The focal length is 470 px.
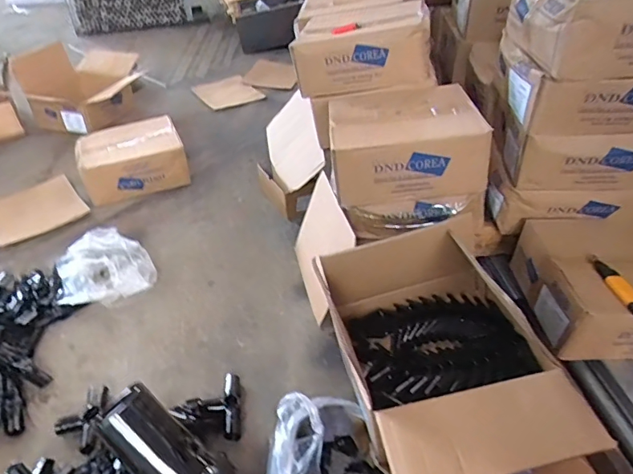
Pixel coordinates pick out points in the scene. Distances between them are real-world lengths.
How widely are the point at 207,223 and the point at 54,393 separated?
664 millimetres

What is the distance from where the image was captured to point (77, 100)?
6.947 feet

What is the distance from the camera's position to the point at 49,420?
95.2cm

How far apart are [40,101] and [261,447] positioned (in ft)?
6.151

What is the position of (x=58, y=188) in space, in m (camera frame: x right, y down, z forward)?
(-0.880, -0.164, 1.606)

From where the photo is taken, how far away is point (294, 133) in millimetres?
1397

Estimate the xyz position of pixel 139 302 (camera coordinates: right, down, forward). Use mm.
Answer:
(-454, 168, 1206)

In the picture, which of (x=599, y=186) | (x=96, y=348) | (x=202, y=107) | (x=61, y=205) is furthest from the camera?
(x=202, y=107)

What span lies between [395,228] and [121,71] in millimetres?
1944

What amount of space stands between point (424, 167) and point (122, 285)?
81.6cm

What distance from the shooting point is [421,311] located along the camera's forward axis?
0.950 m

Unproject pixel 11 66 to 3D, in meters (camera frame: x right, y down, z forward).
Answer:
(-1.261, -0.704, 1.953)

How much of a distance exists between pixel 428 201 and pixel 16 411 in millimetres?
951

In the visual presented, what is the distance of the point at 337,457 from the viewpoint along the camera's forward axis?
0.864m

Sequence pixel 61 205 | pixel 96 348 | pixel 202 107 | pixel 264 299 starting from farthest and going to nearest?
pixel 202 107, pixel 61 205, pixel 264 299, pixel 96 348

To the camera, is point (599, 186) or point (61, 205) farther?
point (61, 205)

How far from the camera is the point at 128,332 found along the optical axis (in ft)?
3.665

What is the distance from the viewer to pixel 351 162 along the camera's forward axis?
0.986 metres

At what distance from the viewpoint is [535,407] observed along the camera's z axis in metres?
0.687

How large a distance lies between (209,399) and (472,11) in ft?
4.668

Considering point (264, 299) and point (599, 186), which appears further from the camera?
point (264, 299)

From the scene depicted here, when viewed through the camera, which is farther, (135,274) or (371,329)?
(135,274)

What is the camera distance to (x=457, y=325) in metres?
0.900
